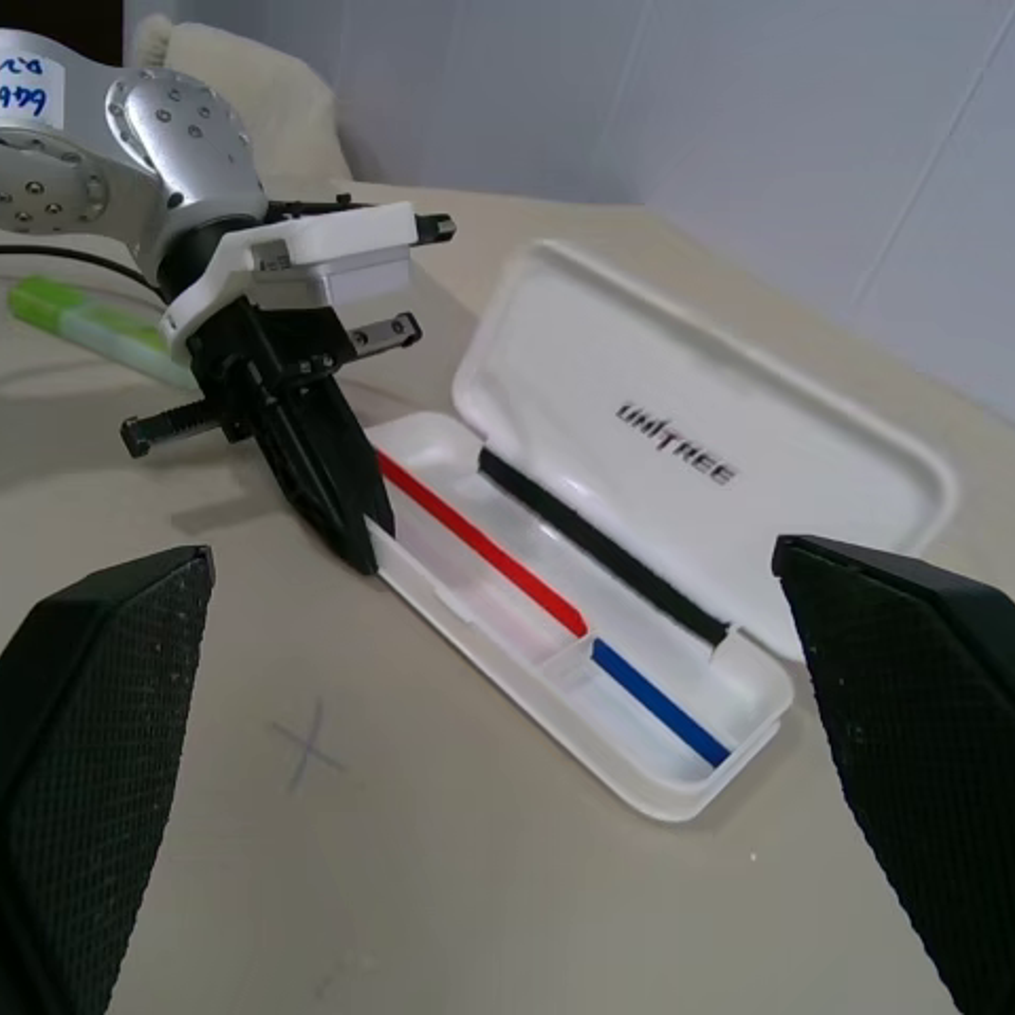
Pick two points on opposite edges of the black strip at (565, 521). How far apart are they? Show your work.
Physical size ≈ 12.6 cm
Edge pixels: (480, 458), (722, 639)
Apparent size = √((722 − 480)² + (639 − 458)²) = 302 px
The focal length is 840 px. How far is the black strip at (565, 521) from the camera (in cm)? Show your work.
Distance from the camera = focal length × physical size / apparent size = 840 × 12.6 / 302 = 35.0 cm
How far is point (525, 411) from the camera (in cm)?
36.4
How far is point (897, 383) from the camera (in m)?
0.64
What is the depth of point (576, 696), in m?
0.28
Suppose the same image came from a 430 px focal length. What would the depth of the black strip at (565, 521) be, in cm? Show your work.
Distance from the camera = focal length × physical size / apparent size = 430 × 12.6 / 302 = 17.9 cm
